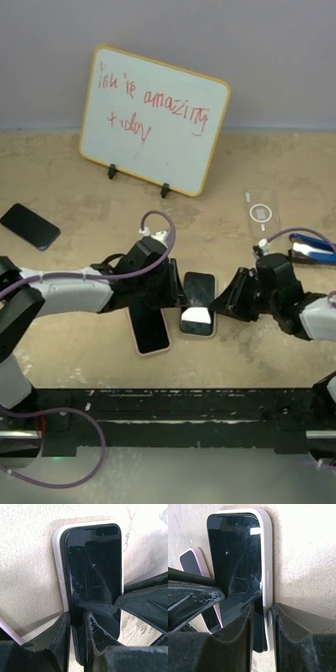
| the white phone case at [266, 549] approach depth from the jaw tips | 20 millimeters |
| fingertip-to-white phone case at [266, 549] lateral offset | right by 3 millimeters |
